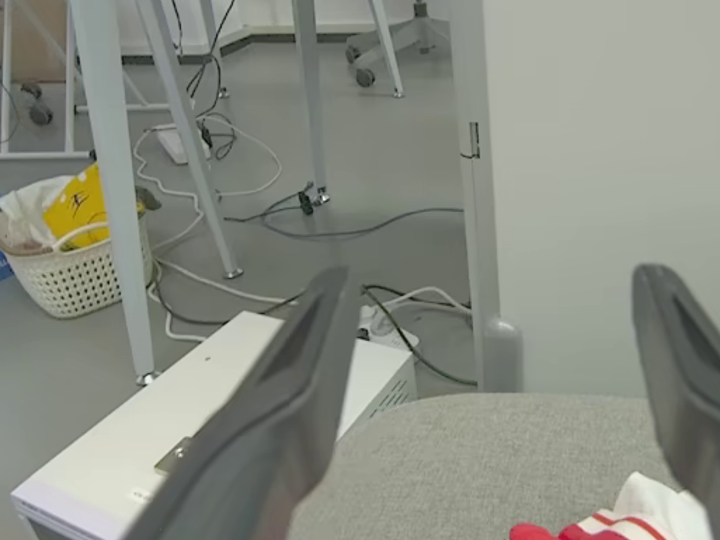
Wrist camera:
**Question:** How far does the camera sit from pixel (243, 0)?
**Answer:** 3.08 meters.

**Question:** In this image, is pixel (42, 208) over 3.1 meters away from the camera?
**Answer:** no

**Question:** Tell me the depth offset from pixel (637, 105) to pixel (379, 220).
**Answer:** 1.00 meters more distance.

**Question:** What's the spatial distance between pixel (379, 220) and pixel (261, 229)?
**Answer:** Around 0.26 meters.

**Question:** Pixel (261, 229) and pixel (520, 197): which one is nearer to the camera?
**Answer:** I'd say pixel (520, 197).

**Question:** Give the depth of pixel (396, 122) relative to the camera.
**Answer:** Pixel (396, 122) sits about 2.08 meters away.

